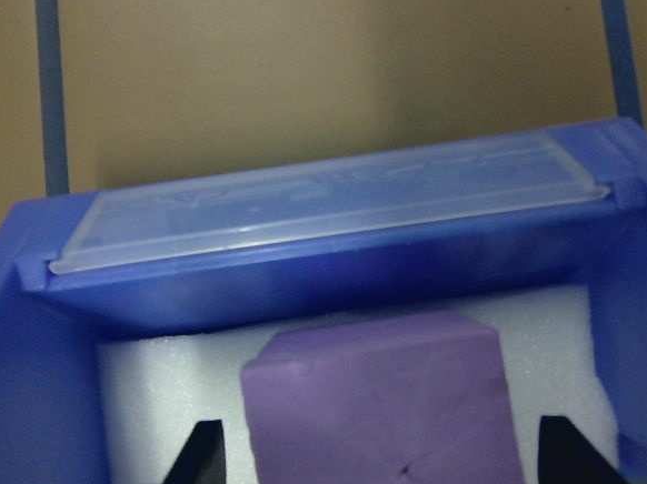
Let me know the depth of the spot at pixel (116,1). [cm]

24.1 cm.

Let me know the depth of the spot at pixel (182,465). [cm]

11.8 cm.

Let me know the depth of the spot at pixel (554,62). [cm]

22.4 cm.

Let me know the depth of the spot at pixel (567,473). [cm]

12.0 cm.

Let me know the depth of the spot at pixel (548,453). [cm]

13.2 cm.

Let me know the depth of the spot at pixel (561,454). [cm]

12.3 cm.

